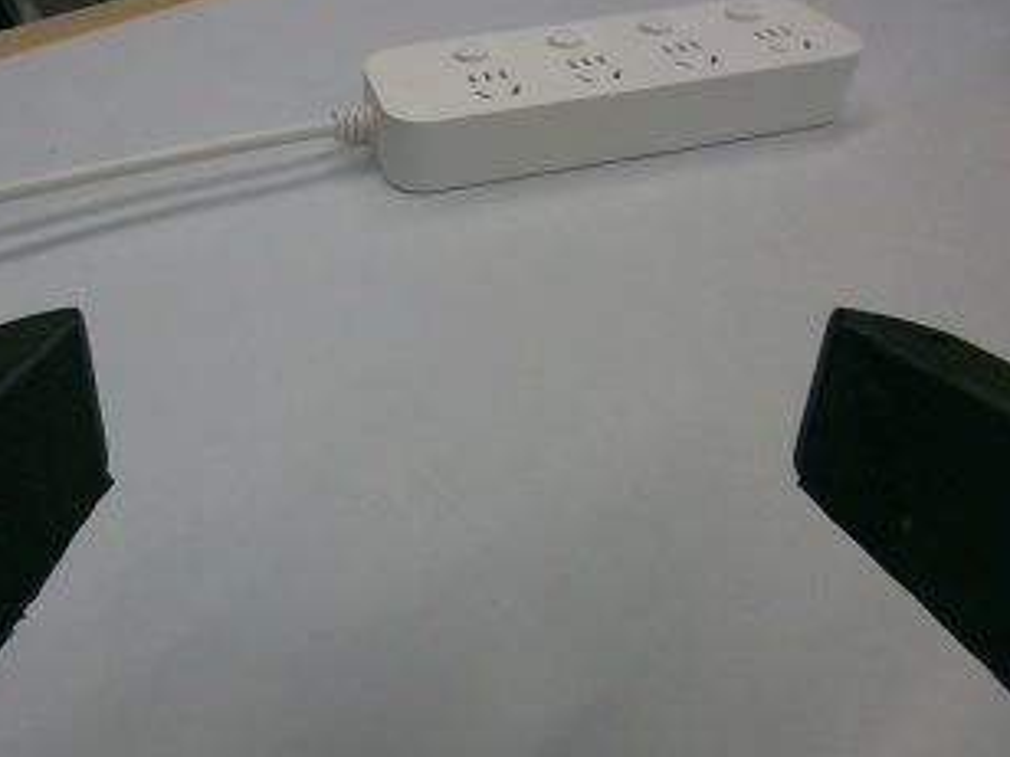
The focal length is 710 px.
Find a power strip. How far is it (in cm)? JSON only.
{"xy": [608, 83], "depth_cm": 27.8}
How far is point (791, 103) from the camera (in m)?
0.294
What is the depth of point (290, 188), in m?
0.294
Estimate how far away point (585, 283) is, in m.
0.244
